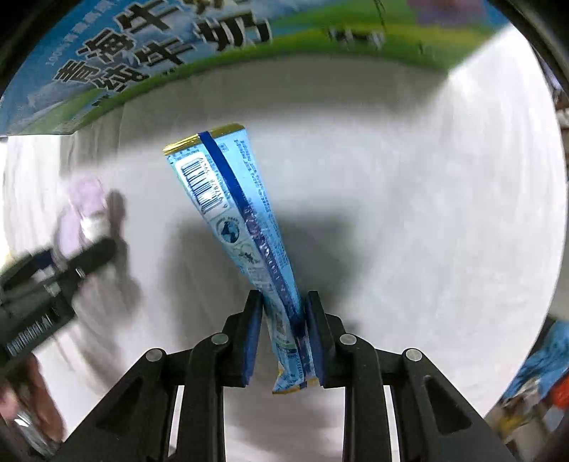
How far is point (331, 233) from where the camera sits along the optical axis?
123 millimetres

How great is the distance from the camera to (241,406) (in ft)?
0.55

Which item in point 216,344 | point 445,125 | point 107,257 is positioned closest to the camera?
point 216,344

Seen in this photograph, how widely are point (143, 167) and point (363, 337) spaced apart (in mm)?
200

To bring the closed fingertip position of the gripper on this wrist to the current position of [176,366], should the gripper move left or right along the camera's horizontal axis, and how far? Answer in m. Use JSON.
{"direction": "left", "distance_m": 0.040}

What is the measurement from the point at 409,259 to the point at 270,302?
8.6cm

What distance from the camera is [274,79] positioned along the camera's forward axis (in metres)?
0.11

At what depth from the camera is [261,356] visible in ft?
0.49

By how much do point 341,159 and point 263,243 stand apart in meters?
0.07

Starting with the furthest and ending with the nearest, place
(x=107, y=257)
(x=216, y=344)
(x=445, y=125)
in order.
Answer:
1. (x=107, y=257)
2. (x=445, y=125)
3. (x=216, y=344)

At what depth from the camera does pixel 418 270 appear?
0.12 metres

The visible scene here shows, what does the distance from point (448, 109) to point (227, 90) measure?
14.5cm

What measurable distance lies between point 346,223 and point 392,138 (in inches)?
2.27

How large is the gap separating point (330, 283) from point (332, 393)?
0.10 metres

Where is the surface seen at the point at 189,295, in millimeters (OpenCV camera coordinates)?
(-69, 40, 147)

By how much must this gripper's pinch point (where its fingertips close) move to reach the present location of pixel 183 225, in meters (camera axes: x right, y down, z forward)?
(-0.068, -0.047, 0.007)

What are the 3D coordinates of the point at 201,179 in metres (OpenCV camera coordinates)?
(-0.028, -0.021, 0.070)

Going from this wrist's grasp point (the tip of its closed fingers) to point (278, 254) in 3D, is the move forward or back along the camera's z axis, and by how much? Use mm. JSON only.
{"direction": "back", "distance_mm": 38}

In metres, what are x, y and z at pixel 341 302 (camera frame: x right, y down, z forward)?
(0.037, 0.039, 0.130)

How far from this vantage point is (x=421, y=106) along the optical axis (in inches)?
3.78

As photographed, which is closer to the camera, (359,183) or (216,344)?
(216,344)

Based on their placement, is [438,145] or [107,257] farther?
[107,257]

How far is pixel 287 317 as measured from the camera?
10.1 cm

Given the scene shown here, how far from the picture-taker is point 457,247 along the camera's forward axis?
110mm

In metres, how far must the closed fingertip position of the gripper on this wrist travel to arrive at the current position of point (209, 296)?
0.06

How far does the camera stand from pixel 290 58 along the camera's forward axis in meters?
0.10

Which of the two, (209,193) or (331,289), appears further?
(331,289)
